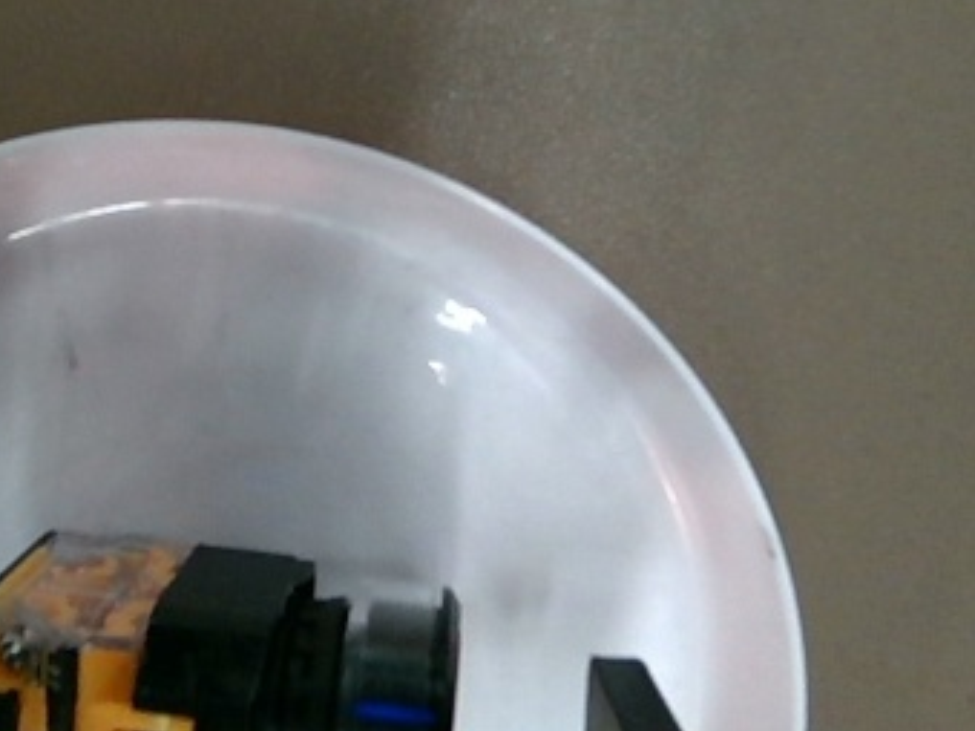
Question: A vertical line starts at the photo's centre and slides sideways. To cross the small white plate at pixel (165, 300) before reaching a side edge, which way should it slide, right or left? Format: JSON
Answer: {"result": "left"}

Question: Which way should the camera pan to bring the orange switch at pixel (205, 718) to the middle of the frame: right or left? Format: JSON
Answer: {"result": "left"}

